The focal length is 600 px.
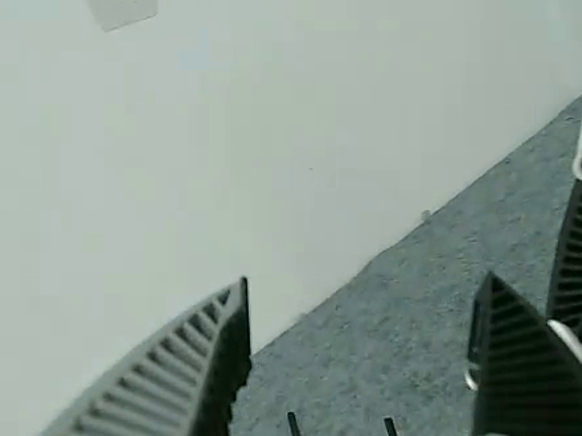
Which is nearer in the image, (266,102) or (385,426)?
(385,426)

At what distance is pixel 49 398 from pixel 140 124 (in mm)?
246

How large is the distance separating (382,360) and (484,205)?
0.244 metres

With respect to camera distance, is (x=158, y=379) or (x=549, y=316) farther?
(x=549, y=316)

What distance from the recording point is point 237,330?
11.4cm

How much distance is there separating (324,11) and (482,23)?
0.221 metres

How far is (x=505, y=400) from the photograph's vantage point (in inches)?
3.55

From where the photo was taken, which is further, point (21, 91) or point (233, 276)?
point (233, 276)

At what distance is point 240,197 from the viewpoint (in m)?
0.581

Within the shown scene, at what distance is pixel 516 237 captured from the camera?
22.33 inches

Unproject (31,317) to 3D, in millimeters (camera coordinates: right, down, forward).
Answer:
(-215, 82, 508)

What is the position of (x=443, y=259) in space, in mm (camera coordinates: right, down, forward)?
(153, 42, 593)

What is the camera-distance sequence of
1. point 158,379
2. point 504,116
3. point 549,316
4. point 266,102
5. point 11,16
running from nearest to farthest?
1. point 158,379
2. point 549,316
3. point 11,16
4. point 266,102
5. point 504,116

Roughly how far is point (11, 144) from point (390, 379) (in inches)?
14.02

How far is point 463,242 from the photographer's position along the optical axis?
0.606 m

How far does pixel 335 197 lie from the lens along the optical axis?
0.631 metres

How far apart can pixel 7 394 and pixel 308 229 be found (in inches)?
12.04

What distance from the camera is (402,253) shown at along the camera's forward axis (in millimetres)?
647

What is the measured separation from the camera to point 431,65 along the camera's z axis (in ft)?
2.208

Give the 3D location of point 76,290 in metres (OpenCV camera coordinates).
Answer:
(-0.184, 0.061, 0.522)

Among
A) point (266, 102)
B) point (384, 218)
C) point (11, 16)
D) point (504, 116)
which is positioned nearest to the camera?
point (11, 16)

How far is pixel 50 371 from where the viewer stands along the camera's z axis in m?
0.521

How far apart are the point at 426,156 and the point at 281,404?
1.082ft
